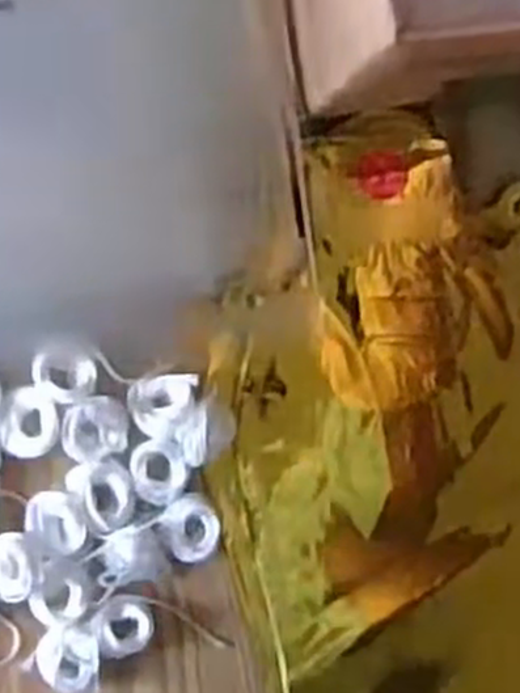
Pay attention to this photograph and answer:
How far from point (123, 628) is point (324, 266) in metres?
0.131

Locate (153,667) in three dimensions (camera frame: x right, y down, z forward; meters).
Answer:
(-0.034, 0.105, 0.326)

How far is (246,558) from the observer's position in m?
0.336

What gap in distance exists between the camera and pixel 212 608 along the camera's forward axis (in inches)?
13.08

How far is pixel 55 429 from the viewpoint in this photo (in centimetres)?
31.5

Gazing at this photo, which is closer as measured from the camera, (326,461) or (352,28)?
(352,28)

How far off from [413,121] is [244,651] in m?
0.174

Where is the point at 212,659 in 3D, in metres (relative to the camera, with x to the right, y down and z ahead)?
(-0.015, 0.103, 0.331)

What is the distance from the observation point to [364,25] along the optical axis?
0.955 feet

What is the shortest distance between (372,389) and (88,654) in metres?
0.124

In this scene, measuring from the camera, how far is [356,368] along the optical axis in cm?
34.1

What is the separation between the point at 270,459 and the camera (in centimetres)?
33.9

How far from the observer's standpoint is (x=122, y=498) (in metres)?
0.319

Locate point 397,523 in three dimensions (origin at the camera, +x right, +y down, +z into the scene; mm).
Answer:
(45, 59, 343)

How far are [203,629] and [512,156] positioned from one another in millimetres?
188

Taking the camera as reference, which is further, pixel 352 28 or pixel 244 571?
pixel 244 571

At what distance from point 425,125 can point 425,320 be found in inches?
2.33

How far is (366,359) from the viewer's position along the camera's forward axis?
340mm

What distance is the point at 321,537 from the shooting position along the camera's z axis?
340 millimetres

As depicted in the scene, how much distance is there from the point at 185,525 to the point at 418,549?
0.263 ft
